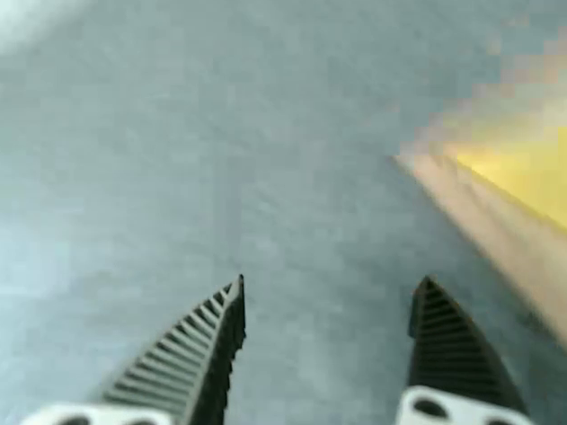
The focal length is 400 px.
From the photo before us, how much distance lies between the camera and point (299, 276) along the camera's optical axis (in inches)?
7.71

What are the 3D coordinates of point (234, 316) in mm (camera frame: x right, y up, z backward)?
(-14, -29, -112)

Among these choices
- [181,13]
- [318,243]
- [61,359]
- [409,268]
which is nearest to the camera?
[409,268]

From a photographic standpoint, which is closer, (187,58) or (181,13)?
(187,58)

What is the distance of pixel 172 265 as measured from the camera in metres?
0.230

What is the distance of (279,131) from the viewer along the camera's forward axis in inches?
9.14

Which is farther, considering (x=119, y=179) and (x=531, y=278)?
(x=119, y=179)

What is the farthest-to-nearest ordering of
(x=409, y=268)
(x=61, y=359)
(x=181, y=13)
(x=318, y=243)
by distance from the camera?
(x=181, y=13)
(x=61, y=359)
(x=318, y=243)
(x=409, y=268)

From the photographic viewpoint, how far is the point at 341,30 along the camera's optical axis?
0.783 feet

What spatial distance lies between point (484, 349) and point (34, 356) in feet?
0.857

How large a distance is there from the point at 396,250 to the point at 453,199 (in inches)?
1.28

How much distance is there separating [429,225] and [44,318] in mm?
237

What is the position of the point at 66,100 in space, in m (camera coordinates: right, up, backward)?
(-0.176, 0.091, -0.332)

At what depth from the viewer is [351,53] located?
23.0cm

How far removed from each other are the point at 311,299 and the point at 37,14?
1.105 ft

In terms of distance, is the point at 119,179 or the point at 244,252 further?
the point at 119,179

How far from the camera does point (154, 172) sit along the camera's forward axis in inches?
10.44

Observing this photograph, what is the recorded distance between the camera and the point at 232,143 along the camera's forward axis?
24.3cm

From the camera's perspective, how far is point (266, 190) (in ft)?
0.723

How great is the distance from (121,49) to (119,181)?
12.4cm

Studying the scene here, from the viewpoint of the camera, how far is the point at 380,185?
0.194m

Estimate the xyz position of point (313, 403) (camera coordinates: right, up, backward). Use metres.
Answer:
(0.013, -0.081, -0.173)

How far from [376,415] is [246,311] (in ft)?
0.247
